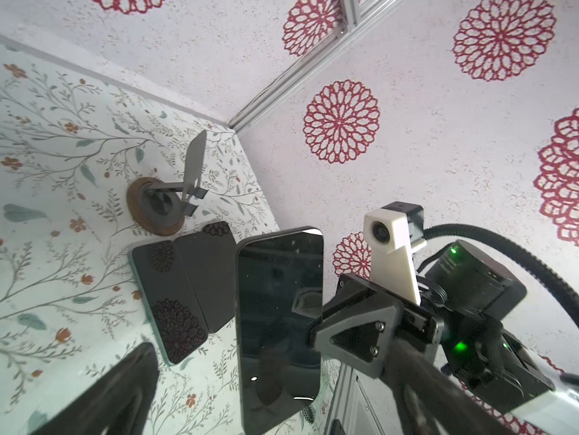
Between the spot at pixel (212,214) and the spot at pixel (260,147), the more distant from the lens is the spot at pixel (260,147).
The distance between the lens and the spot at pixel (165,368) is 78 mm.
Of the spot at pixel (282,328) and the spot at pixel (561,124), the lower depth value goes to the spot at pixel (282,328).
